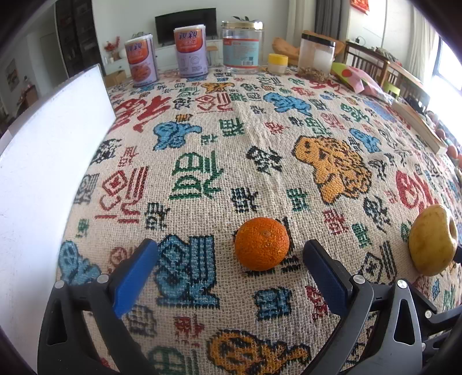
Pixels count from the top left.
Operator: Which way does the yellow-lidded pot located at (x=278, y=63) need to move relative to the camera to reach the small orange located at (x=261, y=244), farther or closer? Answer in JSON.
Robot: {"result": "closer"}
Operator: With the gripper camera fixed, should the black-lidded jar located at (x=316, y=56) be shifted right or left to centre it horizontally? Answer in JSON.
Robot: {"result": "left"}
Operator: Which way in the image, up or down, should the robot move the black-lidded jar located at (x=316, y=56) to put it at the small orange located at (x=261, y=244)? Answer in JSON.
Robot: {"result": "down"}
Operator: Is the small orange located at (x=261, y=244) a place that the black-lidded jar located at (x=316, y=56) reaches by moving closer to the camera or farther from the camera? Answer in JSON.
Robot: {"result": "closer"}
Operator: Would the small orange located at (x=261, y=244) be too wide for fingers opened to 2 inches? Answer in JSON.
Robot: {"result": false}
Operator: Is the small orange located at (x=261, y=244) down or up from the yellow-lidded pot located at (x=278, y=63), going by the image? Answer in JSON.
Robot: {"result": "down"}
